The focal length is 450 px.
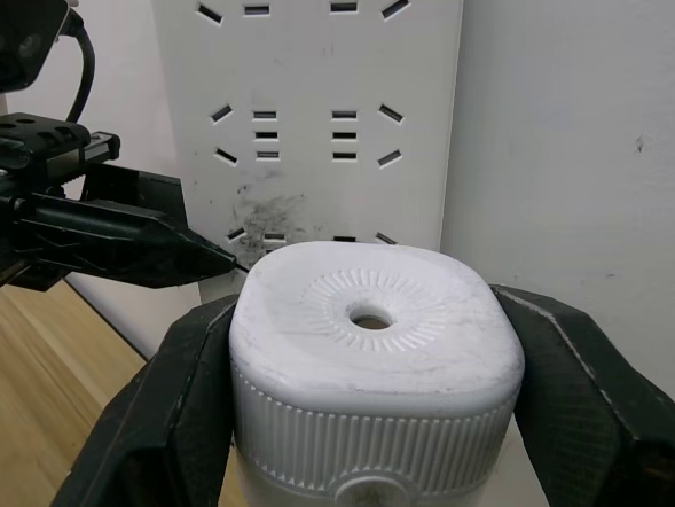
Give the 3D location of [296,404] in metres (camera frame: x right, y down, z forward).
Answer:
(-0.006, 0.024, 0.069)

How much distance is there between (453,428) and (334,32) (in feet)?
0.326

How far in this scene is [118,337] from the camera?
445 millimetres

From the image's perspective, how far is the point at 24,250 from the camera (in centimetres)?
15.2

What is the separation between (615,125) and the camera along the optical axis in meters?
0.133

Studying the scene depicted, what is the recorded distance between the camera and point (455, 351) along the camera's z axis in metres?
0.077

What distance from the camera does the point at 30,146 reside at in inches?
5.88

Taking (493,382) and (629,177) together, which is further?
(629,177)

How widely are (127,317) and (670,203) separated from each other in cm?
44.8

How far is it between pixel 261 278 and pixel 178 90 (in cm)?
6.9

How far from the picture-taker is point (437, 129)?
0.416 feet

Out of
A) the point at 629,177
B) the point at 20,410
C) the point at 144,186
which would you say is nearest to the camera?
the point at 629,177

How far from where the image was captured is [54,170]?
160 millimetres

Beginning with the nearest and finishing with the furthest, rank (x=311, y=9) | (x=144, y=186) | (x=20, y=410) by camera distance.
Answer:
1. (x=311, y=9)
2. (x=144, y=186)
3. (x=20, y=410)

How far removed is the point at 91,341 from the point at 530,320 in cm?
45.6

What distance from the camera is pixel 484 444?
0.242 feet

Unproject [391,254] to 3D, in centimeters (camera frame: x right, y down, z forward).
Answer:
(1.3, 0.0, 11.0)

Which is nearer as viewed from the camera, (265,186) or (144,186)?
(265,186)

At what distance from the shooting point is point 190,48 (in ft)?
0.404

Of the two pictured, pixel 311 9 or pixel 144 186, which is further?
pixel 144 186

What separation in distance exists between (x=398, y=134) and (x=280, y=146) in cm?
3.5

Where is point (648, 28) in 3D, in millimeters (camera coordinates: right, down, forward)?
(84, -61, 121)
